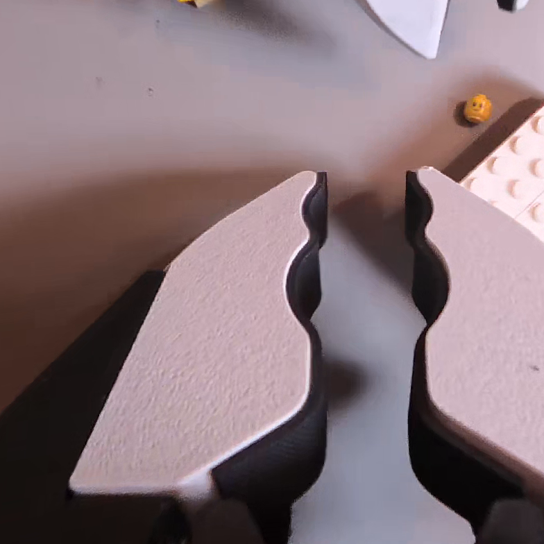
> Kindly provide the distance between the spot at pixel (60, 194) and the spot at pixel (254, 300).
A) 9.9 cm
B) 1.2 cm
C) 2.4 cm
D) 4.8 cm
A)
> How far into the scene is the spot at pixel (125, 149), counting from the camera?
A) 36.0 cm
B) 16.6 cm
B)
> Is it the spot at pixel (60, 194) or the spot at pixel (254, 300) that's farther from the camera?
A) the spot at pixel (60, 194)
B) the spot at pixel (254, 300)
A)
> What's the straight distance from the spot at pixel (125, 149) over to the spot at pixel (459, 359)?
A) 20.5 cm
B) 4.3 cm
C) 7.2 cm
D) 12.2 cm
D)
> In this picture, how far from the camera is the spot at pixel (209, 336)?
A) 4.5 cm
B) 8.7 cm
B)
